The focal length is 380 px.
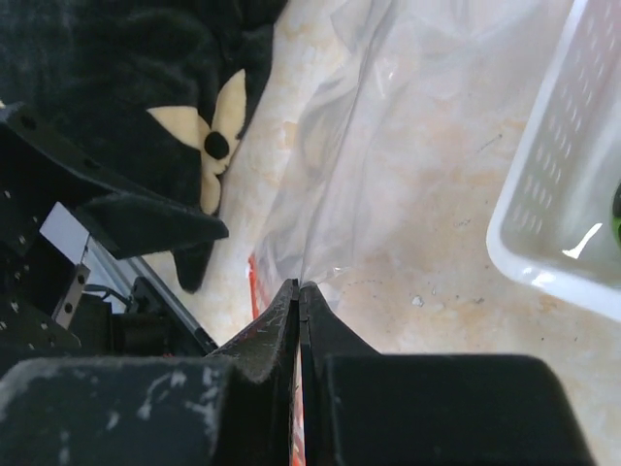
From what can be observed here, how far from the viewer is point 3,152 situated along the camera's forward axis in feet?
0.587

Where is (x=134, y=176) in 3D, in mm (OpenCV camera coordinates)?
(-183, -62, 393)

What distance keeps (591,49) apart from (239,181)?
32.8cm

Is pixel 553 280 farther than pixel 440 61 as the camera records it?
No

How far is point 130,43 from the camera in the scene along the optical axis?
35.8 centimetres

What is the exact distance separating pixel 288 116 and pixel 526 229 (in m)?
0.261

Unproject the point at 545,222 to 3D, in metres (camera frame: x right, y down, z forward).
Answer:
(0.136, -0.008, 0.218)

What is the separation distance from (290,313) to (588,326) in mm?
197

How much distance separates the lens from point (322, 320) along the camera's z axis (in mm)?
100

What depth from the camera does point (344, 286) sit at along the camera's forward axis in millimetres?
322

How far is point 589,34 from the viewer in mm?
171

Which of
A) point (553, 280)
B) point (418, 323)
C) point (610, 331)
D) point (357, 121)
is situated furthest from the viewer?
point (357, 121)

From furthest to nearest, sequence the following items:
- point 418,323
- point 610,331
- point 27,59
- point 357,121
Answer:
point 27,59 → point 357,121 → point 418,323 → point 610,331

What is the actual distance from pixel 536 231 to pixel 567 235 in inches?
1.13

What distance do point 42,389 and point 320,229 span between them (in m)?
0.311

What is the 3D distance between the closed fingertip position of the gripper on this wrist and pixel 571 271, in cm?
11.5

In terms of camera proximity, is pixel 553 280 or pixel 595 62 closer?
pixel 553 280

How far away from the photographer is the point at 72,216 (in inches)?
8.42

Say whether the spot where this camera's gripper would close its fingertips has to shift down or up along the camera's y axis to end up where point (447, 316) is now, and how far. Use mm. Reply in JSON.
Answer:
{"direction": "down", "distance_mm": 36}

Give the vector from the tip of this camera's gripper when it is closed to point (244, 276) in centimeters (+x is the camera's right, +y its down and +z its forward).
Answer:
(-6.7, 2.2, 25.6)

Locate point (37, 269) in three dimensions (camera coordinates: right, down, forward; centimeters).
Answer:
(-14.5, 1.8, 19.9)

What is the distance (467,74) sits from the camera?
272 mm

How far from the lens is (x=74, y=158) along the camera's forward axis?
0.197 meters

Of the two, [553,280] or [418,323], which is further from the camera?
[418,323]

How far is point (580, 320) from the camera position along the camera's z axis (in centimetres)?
21.6

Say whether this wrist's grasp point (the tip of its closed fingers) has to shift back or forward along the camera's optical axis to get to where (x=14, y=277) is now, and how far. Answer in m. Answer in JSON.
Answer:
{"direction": "forward", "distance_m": 0.036}

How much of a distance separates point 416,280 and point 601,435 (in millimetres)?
134
